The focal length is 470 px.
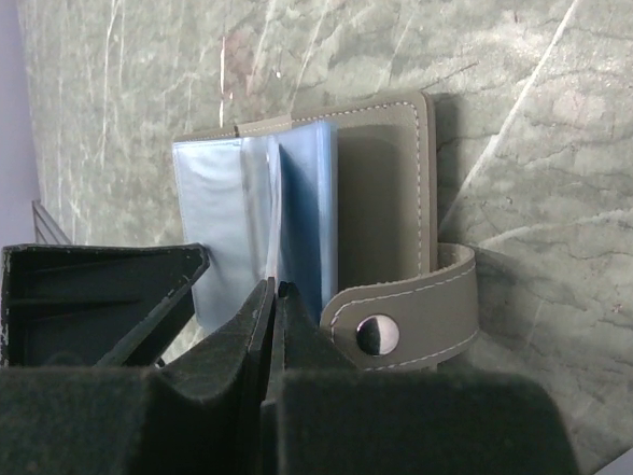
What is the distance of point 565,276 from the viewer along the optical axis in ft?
0.357

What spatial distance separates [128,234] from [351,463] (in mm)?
350

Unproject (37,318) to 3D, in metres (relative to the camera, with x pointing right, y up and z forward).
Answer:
(-0.111, -0.032, 0.179)

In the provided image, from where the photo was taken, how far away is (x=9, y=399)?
3.1 cm

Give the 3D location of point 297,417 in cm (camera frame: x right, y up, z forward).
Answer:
(-0.1, -1.2, 3.1)

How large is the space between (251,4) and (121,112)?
0.577 ft

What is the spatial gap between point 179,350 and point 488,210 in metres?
0.242

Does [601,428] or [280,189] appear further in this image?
[280,189]

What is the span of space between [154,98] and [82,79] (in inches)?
6.23

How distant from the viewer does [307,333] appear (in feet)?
0.323

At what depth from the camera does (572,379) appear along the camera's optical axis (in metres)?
0.112

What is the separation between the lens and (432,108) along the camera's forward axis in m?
0.124

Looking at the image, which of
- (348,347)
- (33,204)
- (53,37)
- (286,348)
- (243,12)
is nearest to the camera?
(286,348)

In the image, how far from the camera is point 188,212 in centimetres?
21.8

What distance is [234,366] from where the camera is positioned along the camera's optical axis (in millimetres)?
79

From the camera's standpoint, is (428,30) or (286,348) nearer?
(286,348)

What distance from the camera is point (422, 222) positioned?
0.131 m

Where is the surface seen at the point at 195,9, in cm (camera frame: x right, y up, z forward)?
(-5.8, 10.9, 21.8)

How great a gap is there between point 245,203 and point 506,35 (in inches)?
4.52

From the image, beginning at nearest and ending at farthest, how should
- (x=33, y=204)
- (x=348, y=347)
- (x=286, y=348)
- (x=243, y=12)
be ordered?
(x=286, y=348), (x=348, y=347), (x=243, y=12), (x=33, y=204)

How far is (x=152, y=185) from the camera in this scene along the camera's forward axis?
296mm

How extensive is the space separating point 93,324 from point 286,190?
10.0 centimetres

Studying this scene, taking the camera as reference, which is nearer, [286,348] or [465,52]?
[286,348]
